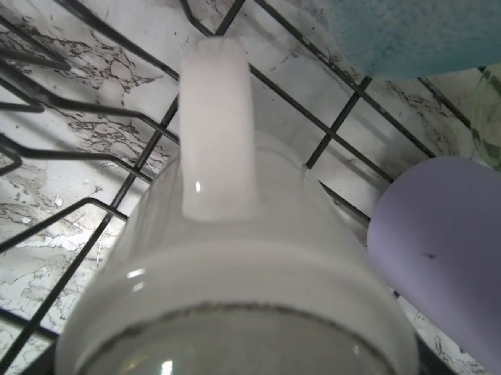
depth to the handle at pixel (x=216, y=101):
2.4in.
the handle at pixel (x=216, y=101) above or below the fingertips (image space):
Above.
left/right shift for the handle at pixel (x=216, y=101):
Left: 0.2in.
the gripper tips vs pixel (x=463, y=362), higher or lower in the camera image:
Higher.
